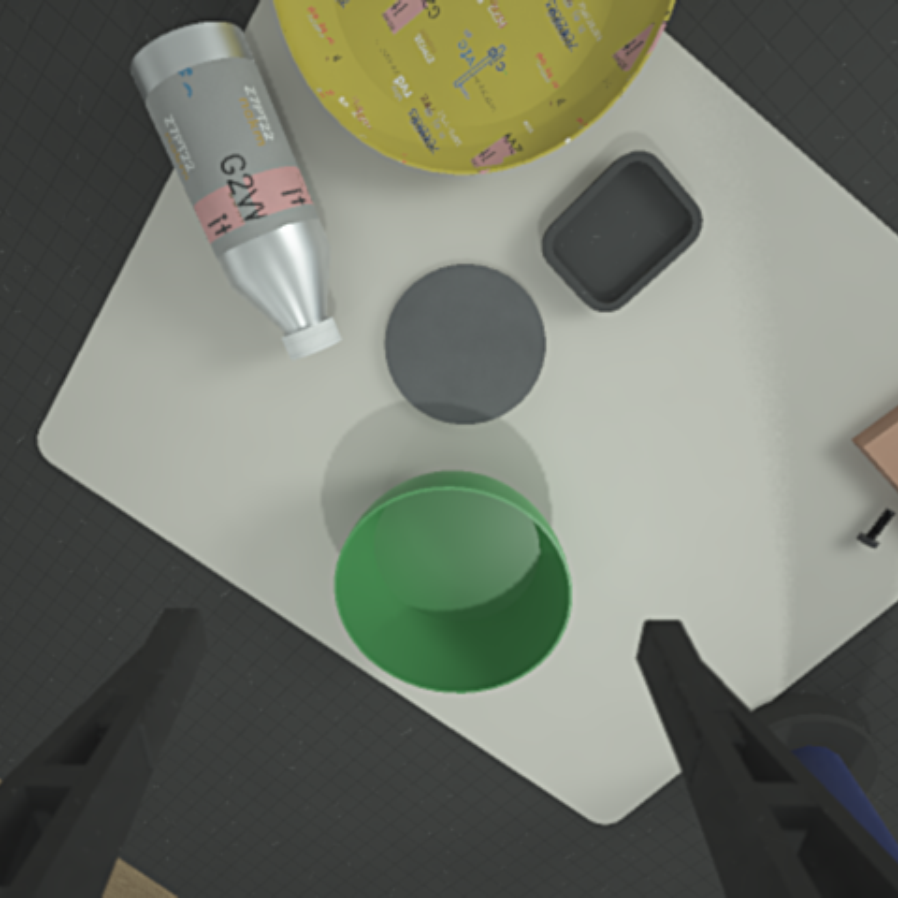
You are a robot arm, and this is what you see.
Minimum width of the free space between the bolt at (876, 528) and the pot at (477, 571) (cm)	18 centimeters
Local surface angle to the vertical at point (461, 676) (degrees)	5 deg
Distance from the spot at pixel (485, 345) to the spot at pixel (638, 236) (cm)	10 centimeters
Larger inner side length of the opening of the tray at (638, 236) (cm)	6 centimeters
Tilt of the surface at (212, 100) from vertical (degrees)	69 deg
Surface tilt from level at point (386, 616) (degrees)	72 deg
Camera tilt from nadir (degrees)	20 deg
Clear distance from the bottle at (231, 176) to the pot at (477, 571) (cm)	9 centimeters
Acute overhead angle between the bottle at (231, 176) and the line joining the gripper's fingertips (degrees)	68 deg
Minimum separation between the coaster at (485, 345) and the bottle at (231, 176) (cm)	3 centimeters
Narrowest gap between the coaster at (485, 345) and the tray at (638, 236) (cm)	2 centimeters
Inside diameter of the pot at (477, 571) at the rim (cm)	13 centimeters
